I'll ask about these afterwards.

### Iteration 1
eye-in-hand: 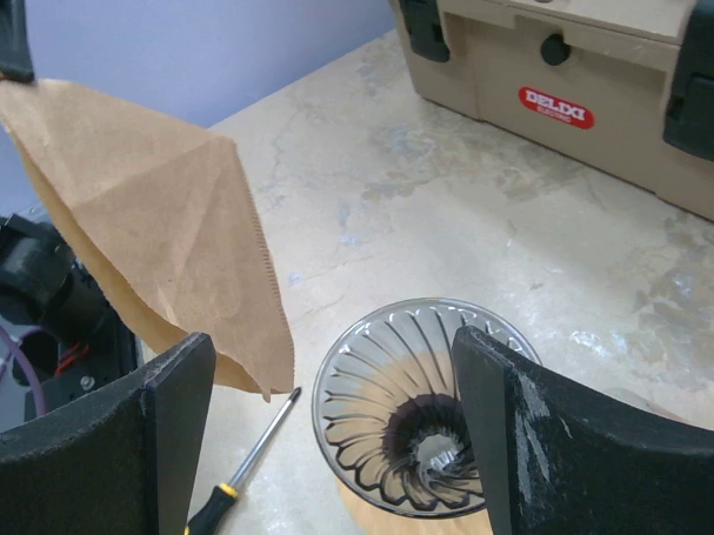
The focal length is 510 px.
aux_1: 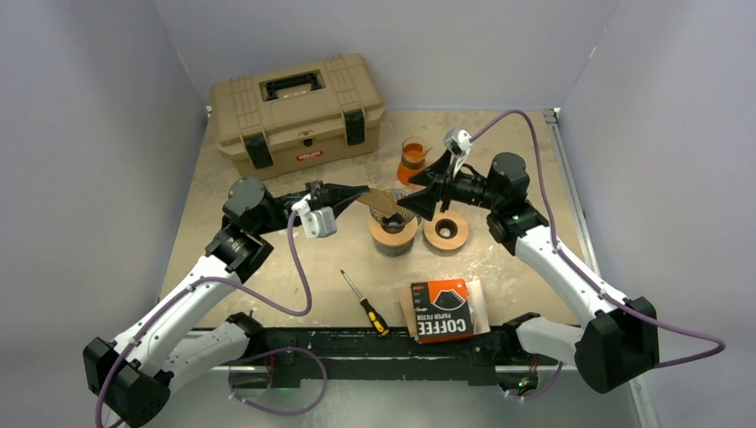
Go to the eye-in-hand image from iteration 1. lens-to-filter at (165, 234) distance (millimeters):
148

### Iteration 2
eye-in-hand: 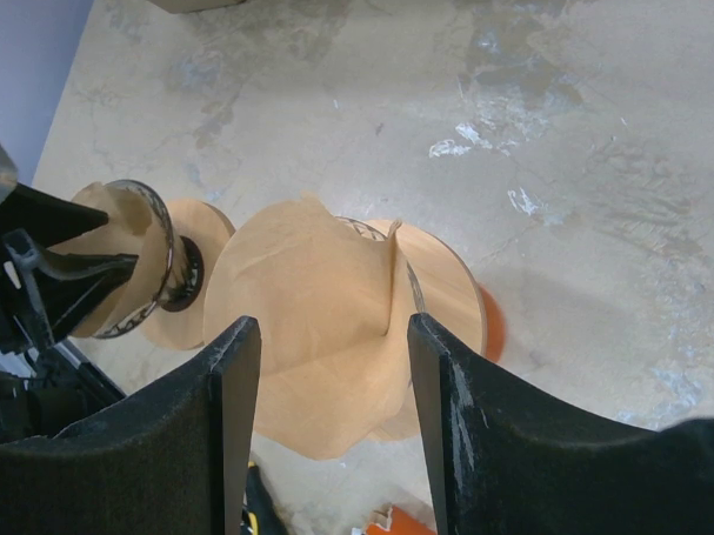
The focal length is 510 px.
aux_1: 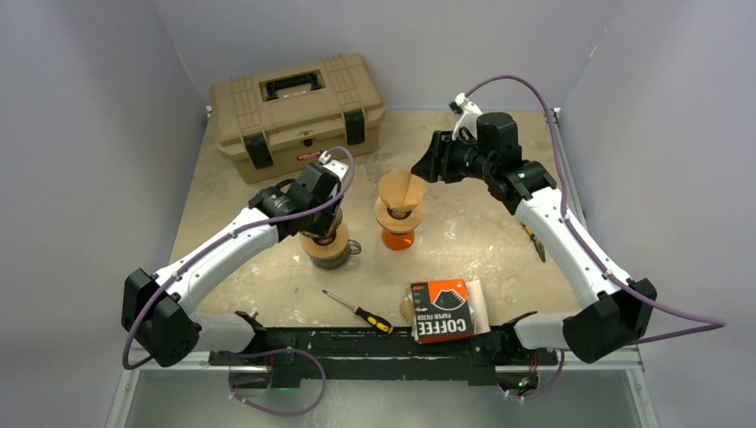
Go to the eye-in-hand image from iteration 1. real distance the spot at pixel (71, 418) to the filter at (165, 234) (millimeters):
78
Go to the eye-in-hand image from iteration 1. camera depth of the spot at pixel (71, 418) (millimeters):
79
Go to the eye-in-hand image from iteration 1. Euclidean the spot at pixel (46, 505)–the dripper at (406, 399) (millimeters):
249
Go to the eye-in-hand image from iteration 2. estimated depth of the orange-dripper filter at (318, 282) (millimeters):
213
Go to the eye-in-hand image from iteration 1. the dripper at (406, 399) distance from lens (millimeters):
295
